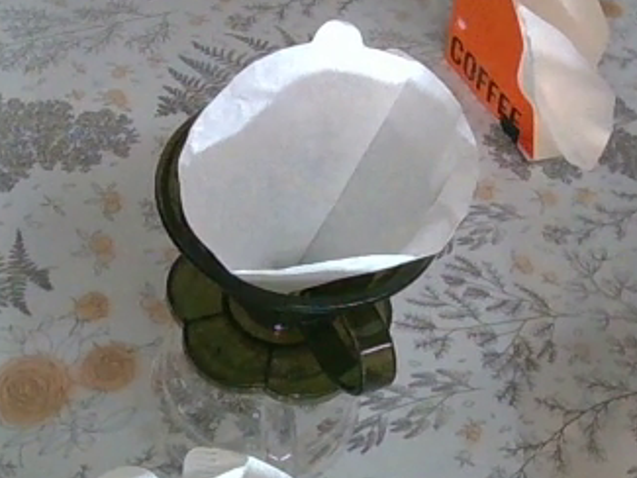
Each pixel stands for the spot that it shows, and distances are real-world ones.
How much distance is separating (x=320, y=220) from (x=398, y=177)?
0.041m

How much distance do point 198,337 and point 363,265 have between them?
0.347ft

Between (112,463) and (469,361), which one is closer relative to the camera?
(112,463)

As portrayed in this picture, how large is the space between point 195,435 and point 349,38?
0.696 feet

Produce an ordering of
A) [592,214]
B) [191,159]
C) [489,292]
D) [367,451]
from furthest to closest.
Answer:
[592,214] > [489,292] > [367,451] > [191,159]

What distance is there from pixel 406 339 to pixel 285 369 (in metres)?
0.153

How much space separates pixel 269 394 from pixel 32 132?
0.290 meters

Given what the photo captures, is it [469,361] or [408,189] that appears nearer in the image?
[408,189]

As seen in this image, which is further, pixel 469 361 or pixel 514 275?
pixel 514 275

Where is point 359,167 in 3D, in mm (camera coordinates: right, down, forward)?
(17, -29, 307)

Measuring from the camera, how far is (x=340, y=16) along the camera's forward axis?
2.105 ft

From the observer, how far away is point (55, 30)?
57.0 centimetres

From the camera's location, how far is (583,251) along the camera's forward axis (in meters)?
0.518

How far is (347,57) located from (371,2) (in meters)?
0.405

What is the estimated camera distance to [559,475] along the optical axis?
0.413m

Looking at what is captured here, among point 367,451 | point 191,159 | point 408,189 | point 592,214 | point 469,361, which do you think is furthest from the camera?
point 592,214

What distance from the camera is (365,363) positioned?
24.8 cm

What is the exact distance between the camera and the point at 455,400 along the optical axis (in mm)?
431

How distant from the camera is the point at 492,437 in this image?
42.0cm

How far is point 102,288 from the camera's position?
0.437 metres

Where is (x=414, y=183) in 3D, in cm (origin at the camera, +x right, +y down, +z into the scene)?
(3.6, -2.1, 28.4)

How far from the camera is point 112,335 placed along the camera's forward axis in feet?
1.375

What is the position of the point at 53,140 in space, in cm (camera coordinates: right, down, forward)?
(-17.5, -6.6, 50.1)
